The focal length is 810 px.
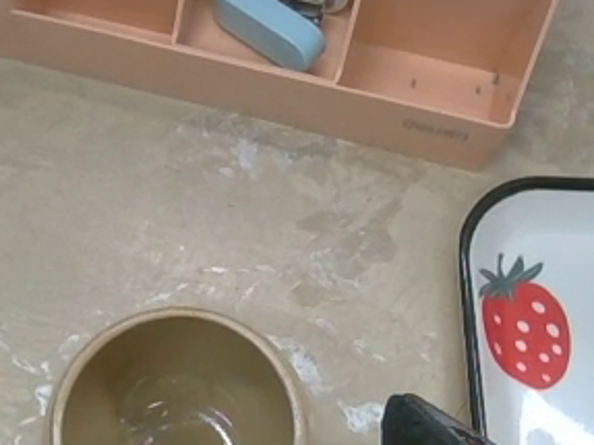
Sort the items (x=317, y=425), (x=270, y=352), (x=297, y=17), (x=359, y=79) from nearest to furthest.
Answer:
(x=270, y=352) → (x=317, y=425) → (x=297, y=17) → (x=359, y=79)

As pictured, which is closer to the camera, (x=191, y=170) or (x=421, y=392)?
(x=421, y=392)

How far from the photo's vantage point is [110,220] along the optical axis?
0.388 meters

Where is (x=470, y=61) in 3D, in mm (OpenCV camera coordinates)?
(89, -83, 440)

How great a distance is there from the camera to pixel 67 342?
360 mm

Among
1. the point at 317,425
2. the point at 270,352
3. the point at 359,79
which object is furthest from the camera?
the point at 359,79

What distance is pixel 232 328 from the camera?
280 mm

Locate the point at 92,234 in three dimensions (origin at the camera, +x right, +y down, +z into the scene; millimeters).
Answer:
(-100, 6, 384)

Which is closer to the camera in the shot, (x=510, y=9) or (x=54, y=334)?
(x=54, y=334)

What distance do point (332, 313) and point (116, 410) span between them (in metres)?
0.113

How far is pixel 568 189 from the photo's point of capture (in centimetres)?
40.7

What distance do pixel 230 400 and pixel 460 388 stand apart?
0.111m

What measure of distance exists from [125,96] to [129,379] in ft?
0.552

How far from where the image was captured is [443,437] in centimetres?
11.9

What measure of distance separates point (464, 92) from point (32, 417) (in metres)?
0.272

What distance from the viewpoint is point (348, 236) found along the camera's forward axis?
39.8 cm

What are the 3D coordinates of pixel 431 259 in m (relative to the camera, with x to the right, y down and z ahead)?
(0.063, 0.018, 0.398)

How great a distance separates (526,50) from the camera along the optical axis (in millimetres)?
390

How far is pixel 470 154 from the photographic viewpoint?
1.340 feet

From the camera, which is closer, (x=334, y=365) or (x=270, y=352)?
(x=270, y=352)

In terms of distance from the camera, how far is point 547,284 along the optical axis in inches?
15.58

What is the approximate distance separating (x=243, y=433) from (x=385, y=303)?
0.098 meters

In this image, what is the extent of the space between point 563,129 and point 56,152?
26.1 centimetres
